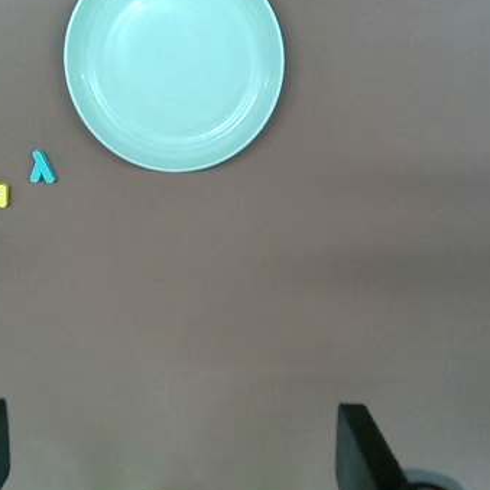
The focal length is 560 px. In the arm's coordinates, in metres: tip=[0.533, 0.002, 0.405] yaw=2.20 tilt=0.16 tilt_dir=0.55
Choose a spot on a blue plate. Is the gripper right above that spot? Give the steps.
Blue plate: pixel (174, 49)
Spot straight below the gripper: (203, 164)
Error right in the picture ~ -0.026 m
Error up in the picture ~ 0.105 m
Picture right, in the arm's axes = (cos(yaw), sin(yaw)) = (cos(2.20), sin(2.20)) = (-0.589, 0.808)
Picture up, in the arm's axes = (-sin(yaw), cos(yaw)) = (-0.808, -0.589)
Move = error right * picture right + error up * picture up = -0.026 * (-0.589, 0.808) + 0.105 * (-0.808, -0.589) = (-0.070, -0.083) m
Goal = tip + move = (0.533, 0.002) + (-0.070, -0.083) = (0.463, -0.081) m
Length of the move = sqrt((-0.070)**2 + (-0.083)**2) = 0.109 m
Lined up (within 0.02 m)? 0.109 >= 0.02, so no
